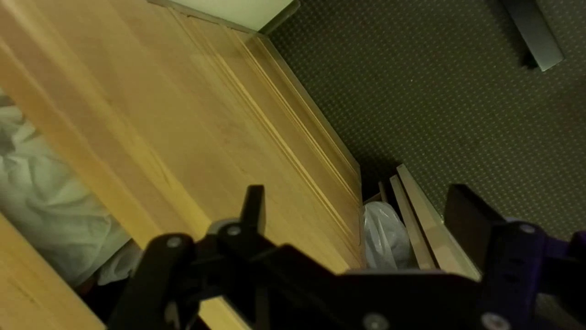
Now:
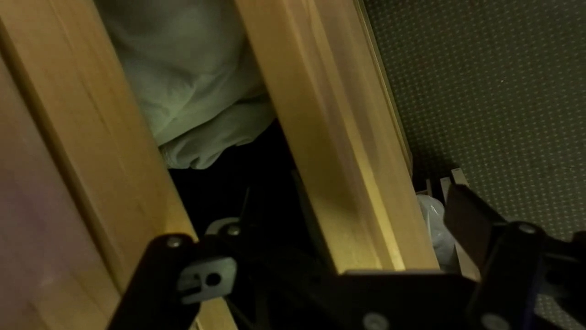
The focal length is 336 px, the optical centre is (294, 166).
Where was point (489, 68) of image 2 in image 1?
[398, 73]
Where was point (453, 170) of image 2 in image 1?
[398, 167]
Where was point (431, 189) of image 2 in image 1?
[384, 191]
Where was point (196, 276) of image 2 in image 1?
on the gripper
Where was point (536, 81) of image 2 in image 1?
[439, 73]
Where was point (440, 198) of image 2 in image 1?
[391, 198]
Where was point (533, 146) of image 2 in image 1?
[456, 128]
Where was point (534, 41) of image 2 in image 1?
[425, 41]
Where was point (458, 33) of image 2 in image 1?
[362, 50]
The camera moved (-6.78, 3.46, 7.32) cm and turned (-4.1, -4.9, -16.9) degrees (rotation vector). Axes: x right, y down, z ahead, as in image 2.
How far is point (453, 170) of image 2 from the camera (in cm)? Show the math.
In image 1: (398, 167)
Lens distortion: small
Corrected for the turn = (398, 167) rotated by (4.1, 4.9, 16.9) degrees = (428, 178)
Disparity in x = 428 − 453 = -25 px
Pixels from centre = 428 − 294 = 134 px
Depth = (focal length × move right − pixels from centre × move ahead) / disparity = (336 × (-6.78) − 134 × 7.32) / (-25) = (-2278.08 − 980.88) / (-25) = -3258.96 / (-25) = 130.4 cm
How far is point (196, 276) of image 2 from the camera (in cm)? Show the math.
In image 1: it moves with the camera, so can't triangulate
Estimated depth ≈ 11.0 cm
